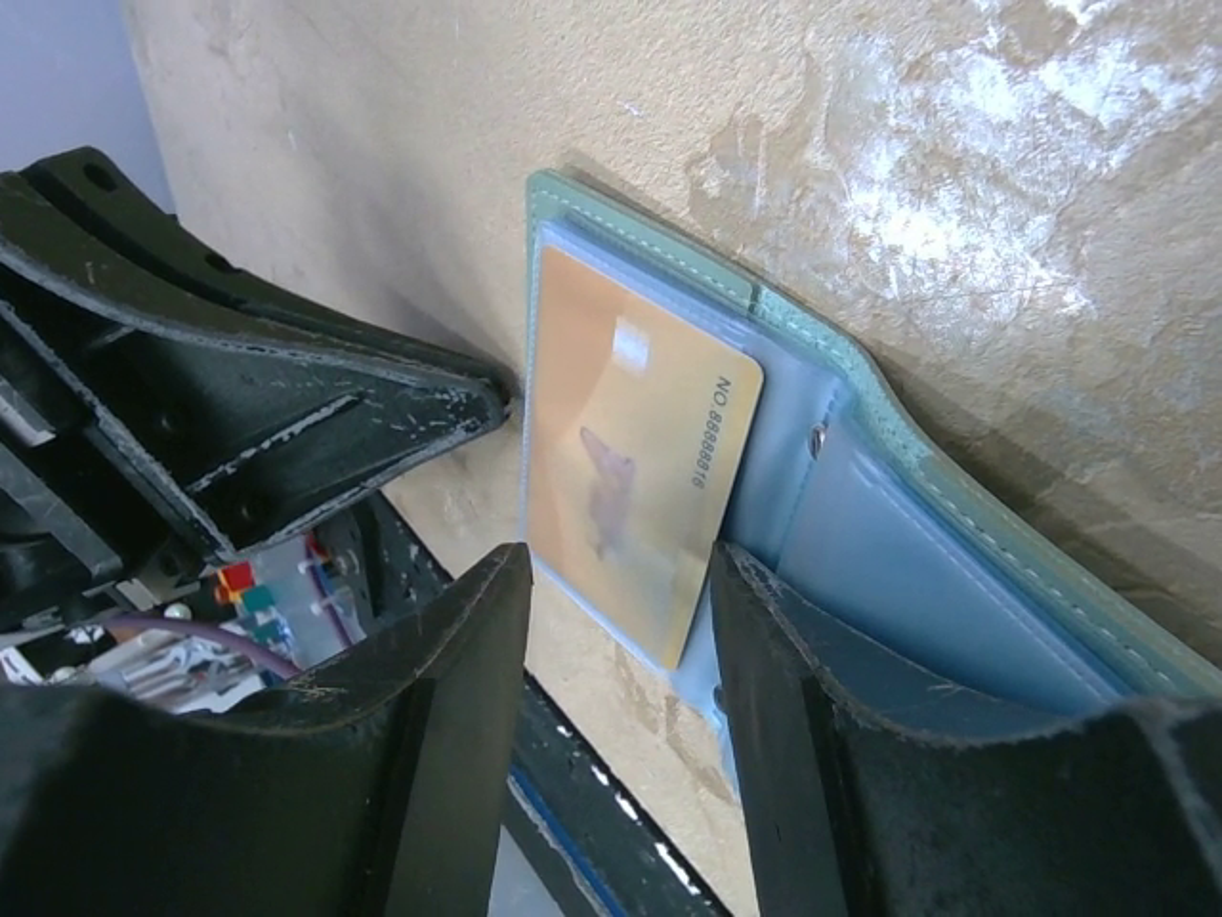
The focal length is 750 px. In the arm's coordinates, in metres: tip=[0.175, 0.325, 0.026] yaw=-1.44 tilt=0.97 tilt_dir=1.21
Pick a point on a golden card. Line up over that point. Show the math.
Golden card: pixel (642, 402)
Going straight down, the gripper lands at: (662, 541)
Gap right in the picture ≈ -0.004 m
Gap up in the picture ≈ 0.031 m
Picture right, in the arm's axes = (cos(yaw), sin(yaw)) = (cos(-1.44), sin(-1.44)) = (0.130, -0.991)
Picture up, in the arm's axes = (-sin(yaw), cos(yaw)) = (0.991, 0.130)
Move = gap right * picture right + gap up * picture up = -0.004 * (0.130, -0.991) + 0.031 * (0.991, 0.130) = (0.030, 0.008) m
Goal = tip + move = (0.175, 0.325) + (0.030, 0.008) = (0.205, 0.333) m
Length of the move = sqrt(0.030^2 + 0.008^2) = 0.031 m
Already lined up (within 0.02 m)? 0.031 >= 0.02, so no
